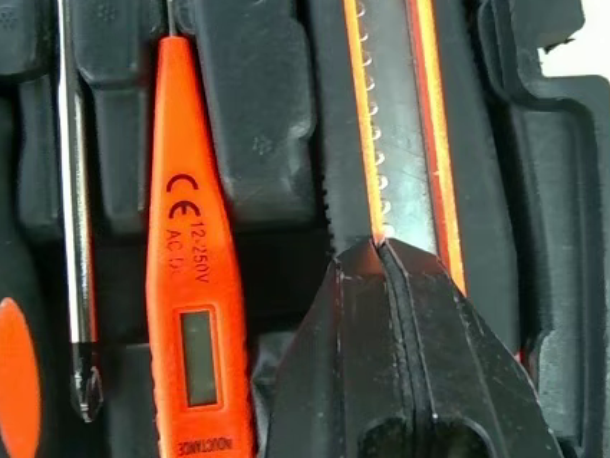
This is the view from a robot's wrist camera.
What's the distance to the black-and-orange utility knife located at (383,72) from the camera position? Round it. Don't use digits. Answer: eleven centimetres
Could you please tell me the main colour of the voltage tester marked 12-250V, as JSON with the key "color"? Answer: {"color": "orange"}
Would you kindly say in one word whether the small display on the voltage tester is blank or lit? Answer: Blank
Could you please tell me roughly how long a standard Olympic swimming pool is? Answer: A standard Olympic swimming pool is 50 metres long.
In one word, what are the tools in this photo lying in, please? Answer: Toolbox
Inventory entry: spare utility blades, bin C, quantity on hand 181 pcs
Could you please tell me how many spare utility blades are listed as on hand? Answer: There are 181 pieces on hand.
